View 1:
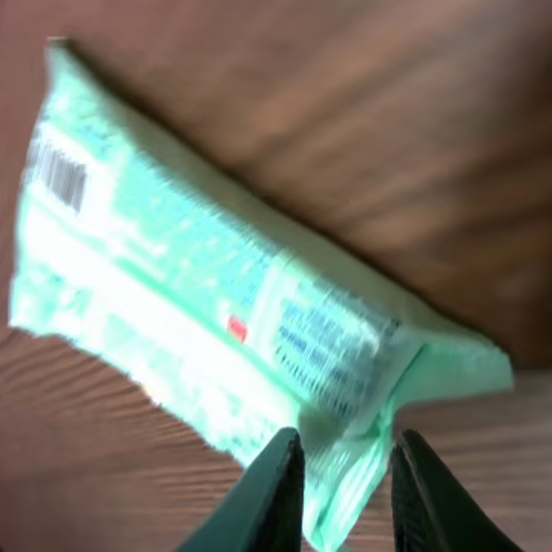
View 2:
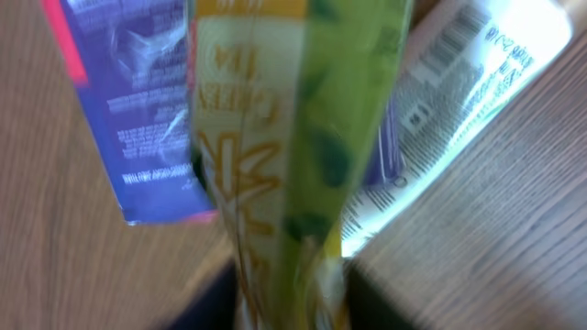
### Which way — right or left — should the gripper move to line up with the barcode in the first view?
Left.

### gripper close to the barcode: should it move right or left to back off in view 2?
Left.

